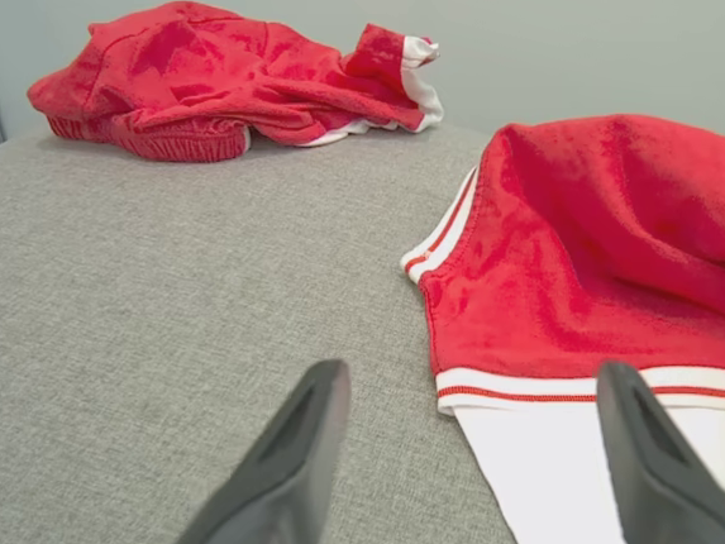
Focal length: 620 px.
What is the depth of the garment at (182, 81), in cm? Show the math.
Physical span ≈ 21.4 cm
Opposite edges: (38, 81), (423, 81)
Apparent span = 423 − 38 = 385 px
Distance from the camera = focal length × physical span / apparent span = 620 × 21.4 / 385 = 34.5 cm
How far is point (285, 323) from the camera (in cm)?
24.4
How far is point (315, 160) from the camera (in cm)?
35.6
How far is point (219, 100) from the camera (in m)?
0.321
